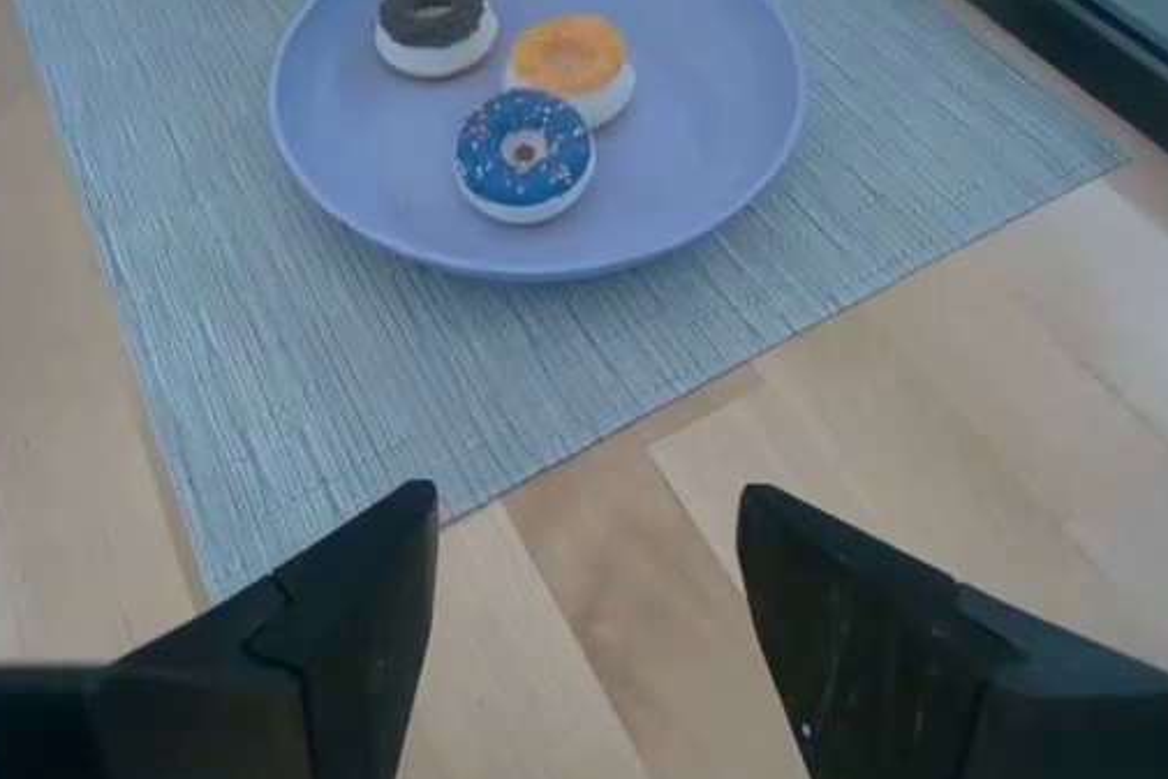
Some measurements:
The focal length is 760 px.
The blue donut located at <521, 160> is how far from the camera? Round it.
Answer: Roughly 0.26 meters.
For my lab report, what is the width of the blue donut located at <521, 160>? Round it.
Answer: Roughly 0.05 meters.
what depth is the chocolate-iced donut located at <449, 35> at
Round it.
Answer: Roughly 0.30 meters.
